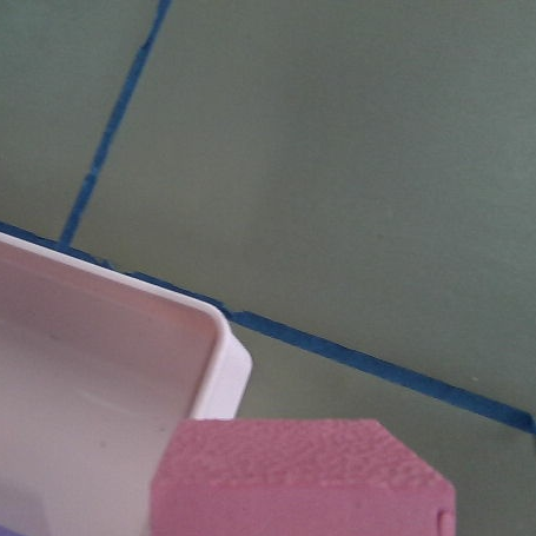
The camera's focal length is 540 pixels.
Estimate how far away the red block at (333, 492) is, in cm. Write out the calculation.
Actual span ≈ 4.2 cm
Endpoints: (152, 492), (454, 492)
Span in pixels = 454 - 152 = 302 px
Distance = focal length · actual span / span in pixels = 540 · 4.2 / 302 = 7.5 cm
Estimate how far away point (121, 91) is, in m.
0.399
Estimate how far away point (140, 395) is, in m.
0.339
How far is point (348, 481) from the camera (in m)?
0.076
